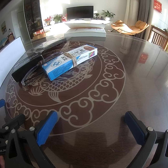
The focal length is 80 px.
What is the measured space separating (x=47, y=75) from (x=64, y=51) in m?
0.127

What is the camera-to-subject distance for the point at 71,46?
0.861 feet

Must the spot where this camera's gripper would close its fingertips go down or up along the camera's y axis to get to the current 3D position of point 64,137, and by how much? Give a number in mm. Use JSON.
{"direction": "down", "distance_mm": 31}

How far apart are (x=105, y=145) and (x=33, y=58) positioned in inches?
9.13

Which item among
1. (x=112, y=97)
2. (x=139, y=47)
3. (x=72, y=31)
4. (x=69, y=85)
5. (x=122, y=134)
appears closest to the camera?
(x=122, y=134)

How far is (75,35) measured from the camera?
0.339 m

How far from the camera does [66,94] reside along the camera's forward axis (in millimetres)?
138

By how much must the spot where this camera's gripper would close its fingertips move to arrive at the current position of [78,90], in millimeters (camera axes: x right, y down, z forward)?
(-21, -33, 16)

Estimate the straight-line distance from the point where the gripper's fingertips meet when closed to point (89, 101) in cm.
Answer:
1.7

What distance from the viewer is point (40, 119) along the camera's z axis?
4.32 inches

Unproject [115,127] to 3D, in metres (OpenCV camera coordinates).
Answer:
(0.044, 0.063, 0.096)

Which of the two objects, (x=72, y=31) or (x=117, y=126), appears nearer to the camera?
(x=117, y=126)

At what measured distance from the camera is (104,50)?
0.769ft

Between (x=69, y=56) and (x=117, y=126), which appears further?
(x=69, y=56)

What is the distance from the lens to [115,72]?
0.545ft

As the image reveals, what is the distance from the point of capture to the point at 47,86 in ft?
0.500

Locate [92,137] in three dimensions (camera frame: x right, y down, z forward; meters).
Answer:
(0.011, 0.073, 0.091)

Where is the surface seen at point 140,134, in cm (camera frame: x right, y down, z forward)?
(5.6, 5.0, 5.3)

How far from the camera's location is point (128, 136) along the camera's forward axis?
0.274 ft

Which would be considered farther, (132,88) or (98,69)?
(98,69)

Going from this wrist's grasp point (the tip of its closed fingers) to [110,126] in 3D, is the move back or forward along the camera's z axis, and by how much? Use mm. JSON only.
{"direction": "back", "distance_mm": 28}

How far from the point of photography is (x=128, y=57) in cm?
20.9

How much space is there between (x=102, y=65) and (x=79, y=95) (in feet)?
0.307

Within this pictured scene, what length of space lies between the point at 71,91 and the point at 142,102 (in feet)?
0.438

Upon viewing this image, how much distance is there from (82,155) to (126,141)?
0.065m

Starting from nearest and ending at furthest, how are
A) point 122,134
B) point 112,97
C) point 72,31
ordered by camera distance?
1. point 122,134
2. point 112,97
3. point 72,31

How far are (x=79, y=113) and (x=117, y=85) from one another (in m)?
0.087
